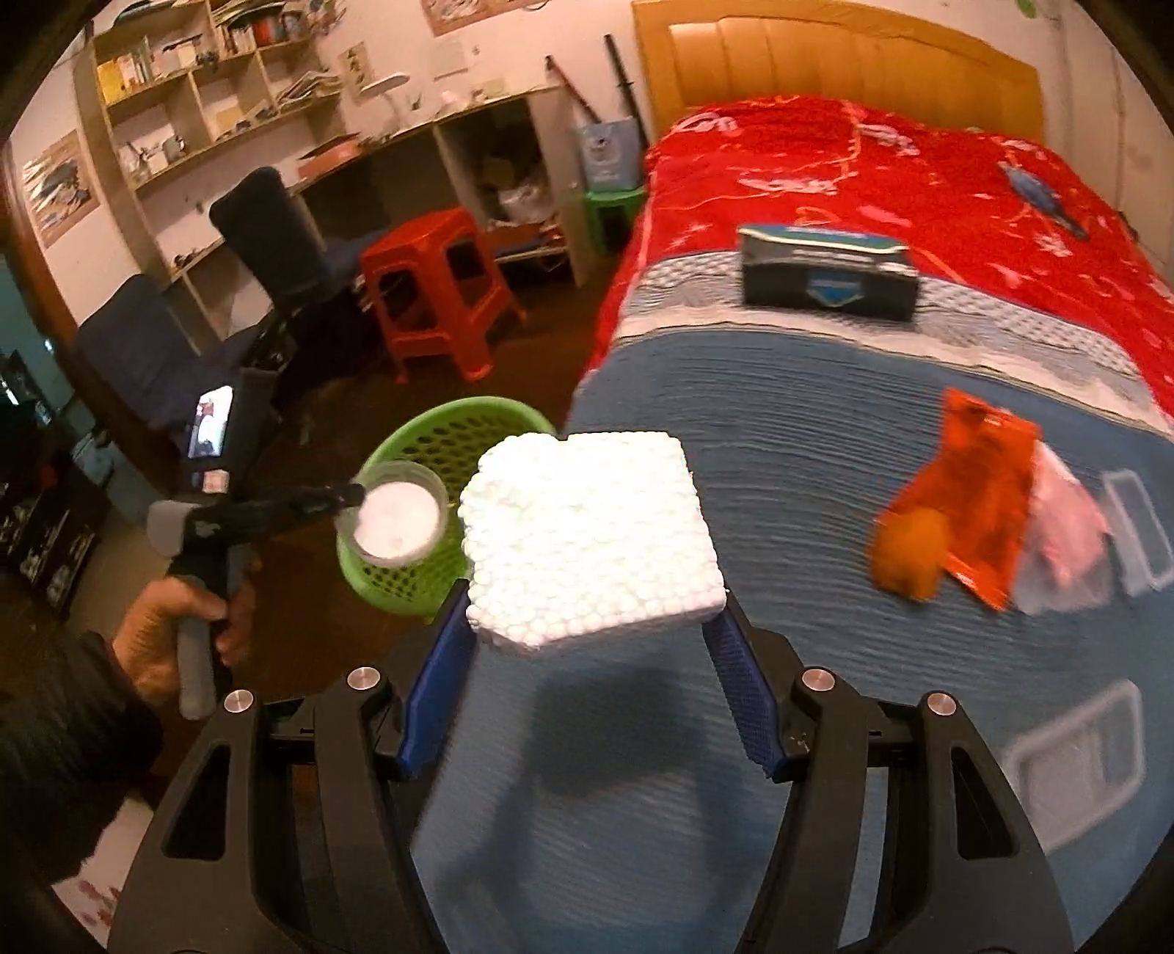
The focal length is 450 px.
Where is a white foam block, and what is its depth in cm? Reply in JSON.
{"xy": [585, 531], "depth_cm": 10.9}
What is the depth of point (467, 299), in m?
1.319
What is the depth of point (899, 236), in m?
0.435
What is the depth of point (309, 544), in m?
1.018
